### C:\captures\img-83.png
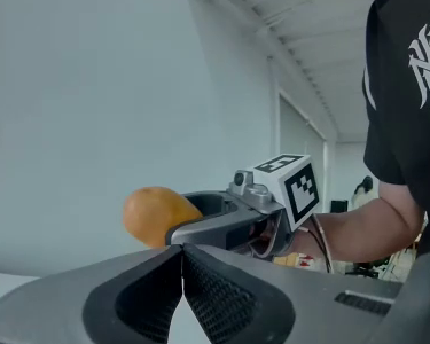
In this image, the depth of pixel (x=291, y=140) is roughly 234.5 cm.
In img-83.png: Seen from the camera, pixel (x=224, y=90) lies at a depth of 107.0 cm.
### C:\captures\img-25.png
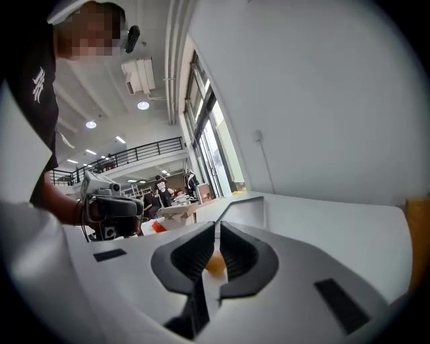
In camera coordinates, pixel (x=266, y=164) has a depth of 80.2 cm.
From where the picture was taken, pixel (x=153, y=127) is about 448.1 cm away.
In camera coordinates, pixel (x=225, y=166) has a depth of 211.6 cm.
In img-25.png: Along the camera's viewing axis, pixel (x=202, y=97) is 207.5 cm out.
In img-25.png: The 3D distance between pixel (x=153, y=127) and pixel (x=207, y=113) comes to 394.7 cm.
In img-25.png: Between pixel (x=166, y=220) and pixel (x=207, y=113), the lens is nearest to pixel (x=166, y=220).
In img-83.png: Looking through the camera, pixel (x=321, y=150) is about 379.3 cm away.
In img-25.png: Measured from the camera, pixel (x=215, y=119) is 211.4 cm away.
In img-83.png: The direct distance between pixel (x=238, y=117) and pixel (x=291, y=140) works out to 145.3 cm.
